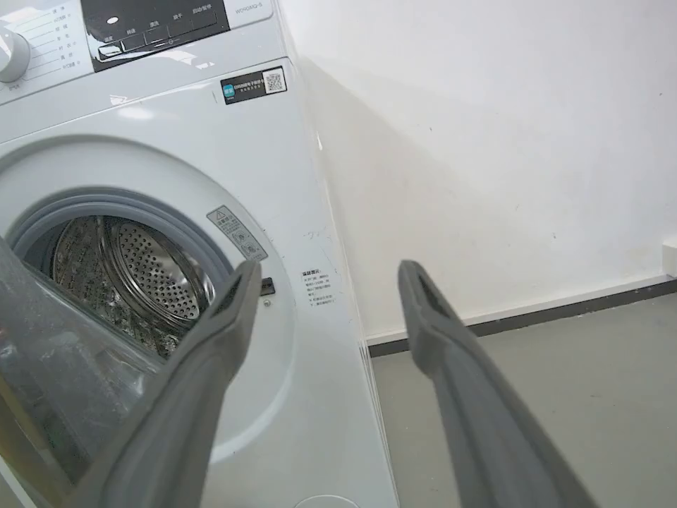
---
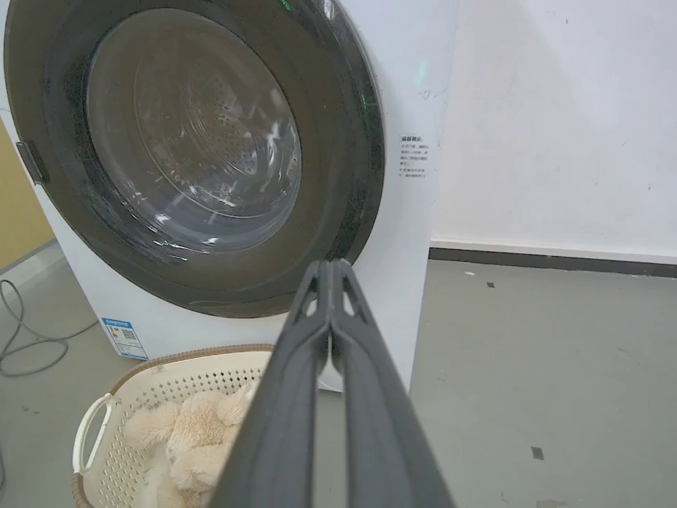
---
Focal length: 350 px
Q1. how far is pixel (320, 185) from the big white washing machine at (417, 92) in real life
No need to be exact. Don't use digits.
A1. fourteen centimetres

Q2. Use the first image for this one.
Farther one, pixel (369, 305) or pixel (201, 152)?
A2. pixel (369, 305)

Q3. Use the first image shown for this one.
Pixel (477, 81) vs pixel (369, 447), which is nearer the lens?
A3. pixel (369, 447)

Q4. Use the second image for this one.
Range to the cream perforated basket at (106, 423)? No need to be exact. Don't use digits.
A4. forty-seven centimetres

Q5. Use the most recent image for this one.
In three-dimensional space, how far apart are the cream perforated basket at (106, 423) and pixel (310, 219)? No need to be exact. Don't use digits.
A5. forty-one centimetres

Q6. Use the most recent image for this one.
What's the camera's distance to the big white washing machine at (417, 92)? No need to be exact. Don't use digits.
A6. thirty-five centimetres

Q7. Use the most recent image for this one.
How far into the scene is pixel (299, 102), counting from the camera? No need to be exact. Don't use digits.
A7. thirty-six centimetres

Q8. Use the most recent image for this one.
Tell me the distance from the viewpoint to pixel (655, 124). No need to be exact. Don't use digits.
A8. seventy-four centimetres

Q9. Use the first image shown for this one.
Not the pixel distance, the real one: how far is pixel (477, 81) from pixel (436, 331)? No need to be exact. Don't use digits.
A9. eighty-six centimetres

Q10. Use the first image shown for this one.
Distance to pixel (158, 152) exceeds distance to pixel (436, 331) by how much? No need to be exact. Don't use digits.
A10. twenty-nine centimetres

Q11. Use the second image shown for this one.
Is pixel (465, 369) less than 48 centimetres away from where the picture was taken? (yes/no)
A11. no

